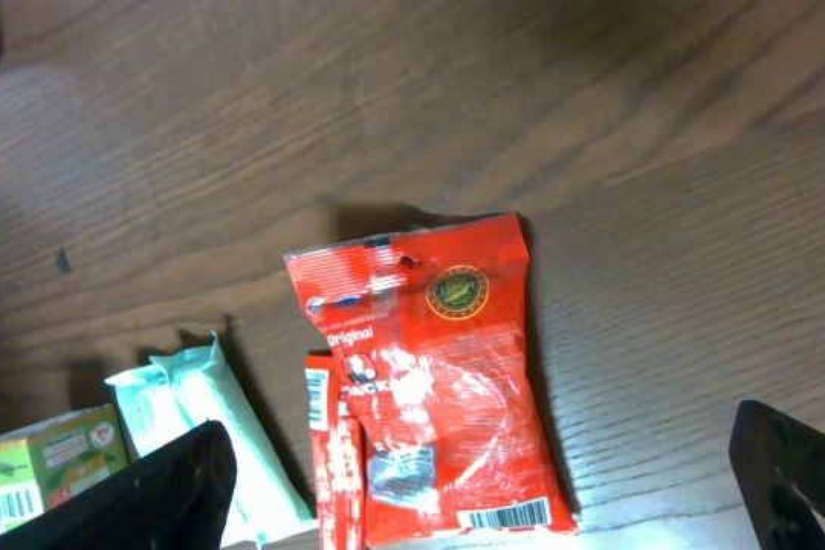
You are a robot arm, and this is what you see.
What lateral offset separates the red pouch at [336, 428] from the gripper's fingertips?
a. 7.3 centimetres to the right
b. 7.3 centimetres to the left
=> b
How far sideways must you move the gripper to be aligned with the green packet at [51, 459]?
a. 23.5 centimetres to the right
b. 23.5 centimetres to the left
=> b
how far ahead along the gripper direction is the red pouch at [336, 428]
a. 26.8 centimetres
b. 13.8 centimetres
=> b
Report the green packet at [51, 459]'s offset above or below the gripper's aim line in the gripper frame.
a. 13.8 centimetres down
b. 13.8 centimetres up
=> a
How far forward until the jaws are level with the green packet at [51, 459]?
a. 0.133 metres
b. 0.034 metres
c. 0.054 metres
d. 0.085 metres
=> a
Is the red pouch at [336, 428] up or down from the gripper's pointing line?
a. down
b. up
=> a
